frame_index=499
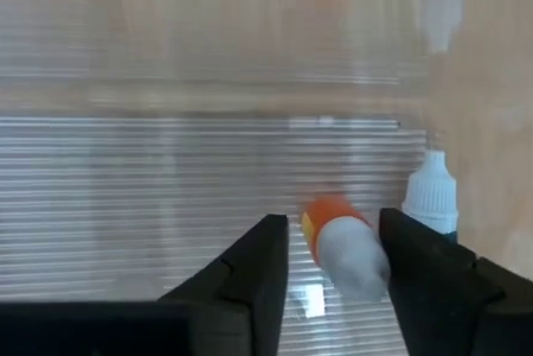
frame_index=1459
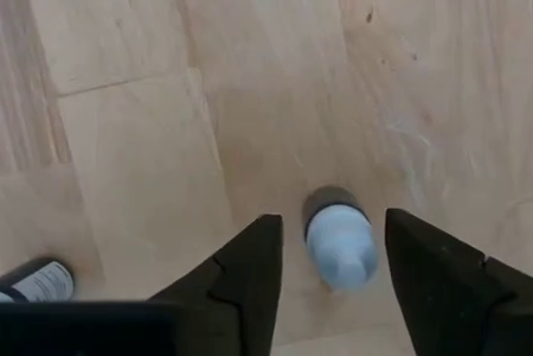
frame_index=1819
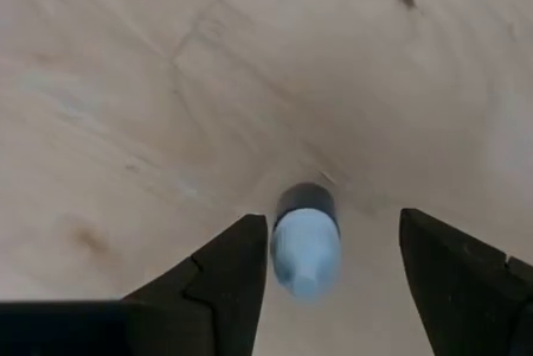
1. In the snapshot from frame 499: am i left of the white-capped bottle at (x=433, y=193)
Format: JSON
{"value": true}
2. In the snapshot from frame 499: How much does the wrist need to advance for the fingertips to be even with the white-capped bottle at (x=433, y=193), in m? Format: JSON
{"value_m": 0.015}
